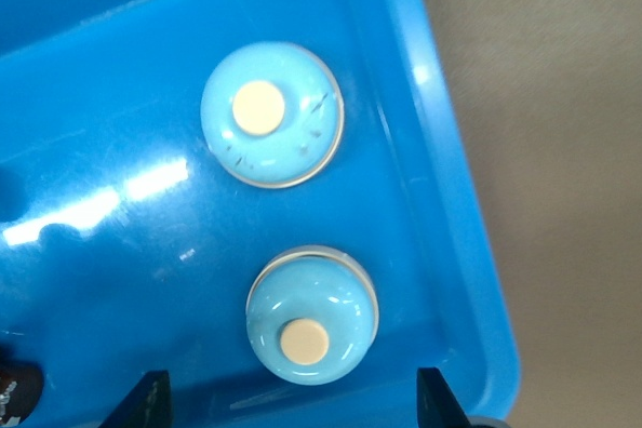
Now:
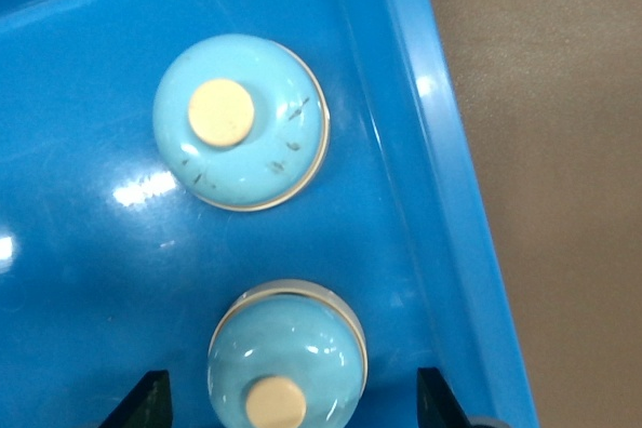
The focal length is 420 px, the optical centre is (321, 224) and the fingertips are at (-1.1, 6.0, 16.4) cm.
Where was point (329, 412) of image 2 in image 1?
[346, 349]
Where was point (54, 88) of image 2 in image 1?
[114, 85]
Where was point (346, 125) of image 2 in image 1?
[358, 114]
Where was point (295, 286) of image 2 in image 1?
[317, 250]
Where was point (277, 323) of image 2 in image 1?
[303, 278]
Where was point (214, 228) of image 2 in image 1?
[249, 202]
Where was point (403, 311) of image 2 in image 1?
[409, 277]
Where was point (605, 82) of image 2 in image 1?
[579, 73]
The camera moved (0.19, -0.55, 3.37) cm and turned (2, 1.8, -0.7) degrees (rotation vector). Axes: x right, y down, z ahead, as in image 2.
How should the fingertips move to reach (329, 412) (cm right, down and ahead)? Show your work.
In image 1: (346, 349)
Lens distortion: small
Corrected for the turn = (346, 349) rotated by (-2, -1.8, 0.7) degrees = (331, 365)
Parallax in y = 365 - 412 = -47 px
Pixels from centre = 365 - 224 = 141 px
Depth = (focal length × move down - pixels from centre × move ahead) / parallax = (420 × (-0.55) - 141 × 3.37) / (-47) = (-231 - 475.17) / (-47) = -706.17 / (-47) = 15.0 cm
Right of the camera = (x - centre x) × depth / focal length = (329 - 321) × 15.0 / 420 = 0.3 cm
Down from the camera = (y - centre y) × depth / focal length = (412 - 224) × 15.0 / 420 = 6.7 cm
From the fingertips = (right, down, depth) - fingertips = (0.3, 6.7, 15.0) - (-1.1, 6.0, 16.4) = (1.4, 0.7, -1.4) cm
Between the fingers? yes
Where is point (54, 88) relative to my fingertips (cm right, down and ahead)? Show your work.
In image 1: (114, 85)
Lens distortion: small
Corrected for the turn = (114, 85) rotated by (-2, -1.8, 0.7) degrees = (101, 96)
Parallax in x = 101 - 54 = 47 px
Pixels from centre = 101 - 321 = -220 px
Depth = (focal length × move right - pixels from centre × move ahead) / parallax = (420 × 0.19 - (-220) × 3.37) / 47 = (79.8 - (-741.4)) / 47 = 821.2 / 47 = 17.5 cm
Right of the camera ≈ -11.3 cm
Down from the camera ≈ -5.8 cm
From the fingertips = (right, down, depth) - fingertips = (-11.3, -5.8, 17.5) - (-1.1, 6.0, 16.4) = (-10.2, -11.8, 1.1) cm
Between the fingers? no
